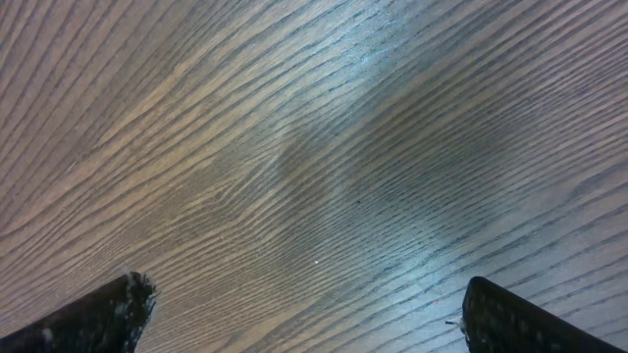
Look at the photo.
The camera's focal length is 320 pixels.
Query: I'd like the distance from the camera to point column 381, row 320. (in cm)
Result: 20.0cm.
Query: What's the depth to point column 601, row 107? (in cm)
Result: 14.3cm.
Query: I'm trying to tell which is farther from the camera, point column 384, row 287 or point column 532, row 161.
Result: Point column 384, row 287.
